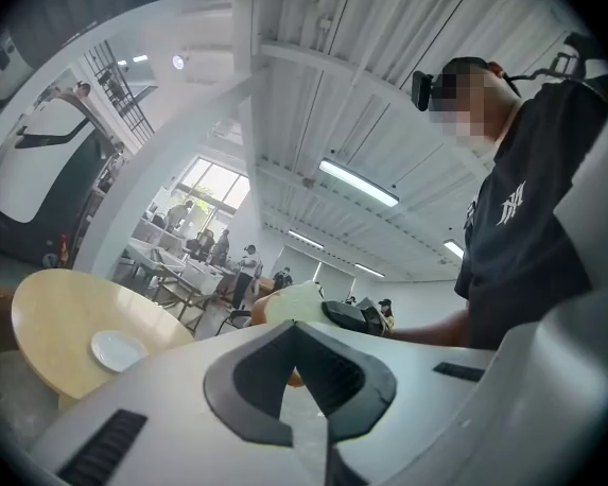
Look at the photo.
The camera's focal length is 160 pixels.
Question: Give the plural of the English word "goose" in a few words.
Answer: The plural is "geese"

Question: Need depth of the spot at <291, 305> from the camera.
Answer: About 0.17 m

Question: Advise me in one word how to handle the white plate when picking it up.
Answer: Gently

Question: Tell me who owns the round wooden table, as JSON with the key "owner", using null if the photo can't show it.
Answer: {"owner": null}

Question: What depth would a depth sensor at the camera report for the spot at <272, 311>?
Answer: About 0.14 m

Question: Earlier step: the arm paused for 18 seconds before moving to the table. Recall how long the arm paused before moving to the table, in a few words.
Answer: 18 seconds

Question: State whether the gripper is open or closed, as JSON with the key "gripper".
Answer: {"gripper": "open"}

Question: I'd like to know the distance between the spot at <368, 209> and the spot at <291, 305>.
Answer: About 2.90 m

